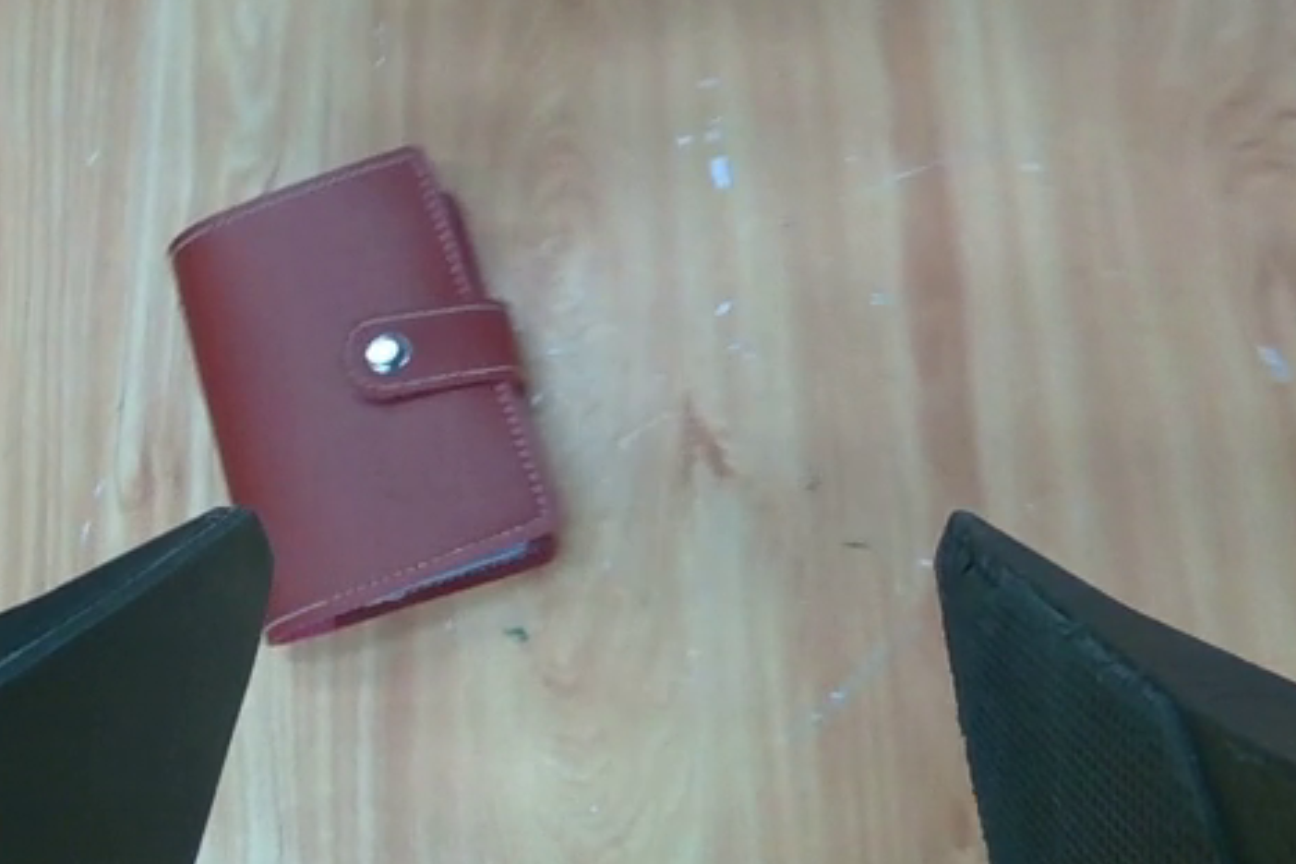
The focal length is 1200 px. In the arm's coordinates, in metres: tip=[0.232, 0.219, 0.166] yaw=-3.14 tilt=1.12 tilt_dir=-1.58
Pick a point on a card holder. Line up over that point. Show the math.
Card holder: pixel (355, 350)
Spot straight below the gripper: (600, 617)
Offset right in the picture ≈ -0.059 m
Offset up in the picture ≈ 0.061 m
Picture right, in the arm's axes = (cos(yaw), sin(yaw)) = (cos(-3.14), sin(-3.14)) = (-1.000, -0.002)
Picture up, in the arm's axes = (-sin(yaw), cos(yaw)) = (0.002, -1.000)
Move = offset right × picture right + offset up × picture up = -0.059 × (-1.000, -0.002) + 0.061 × (0.002, -1.000) = (0.059, -0.061) m
Goal = tip + move = (0.232, 0.219) + (0.059, -0.061) = (0.291, 0.158) m
Distance to move = √(0.059² + (-0.061)²) = 0.085 m
Already lined up (within 0.02 m)? 0.085 ≥ 0.02, so no
